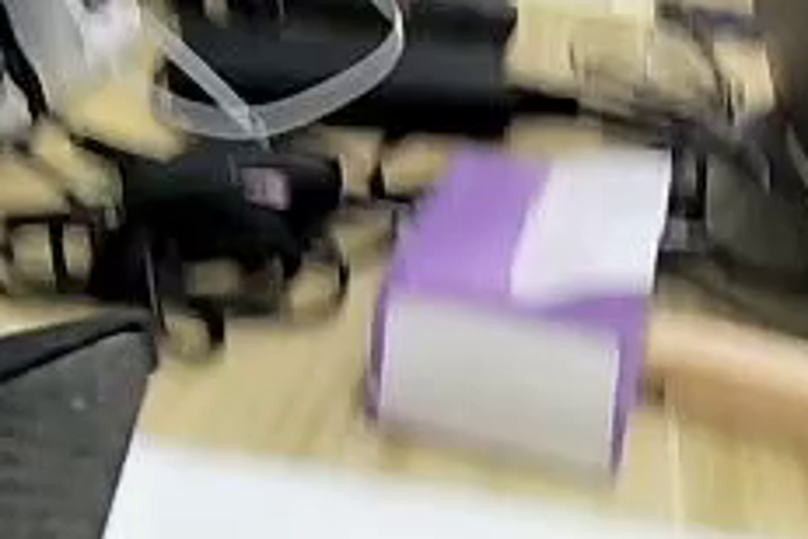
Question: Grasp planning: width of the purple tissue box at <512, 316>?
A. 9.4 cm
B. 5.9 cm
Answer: A.

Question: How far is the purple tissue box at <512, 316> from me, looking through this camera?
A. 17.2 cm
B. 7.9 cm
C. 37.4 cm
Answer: C.

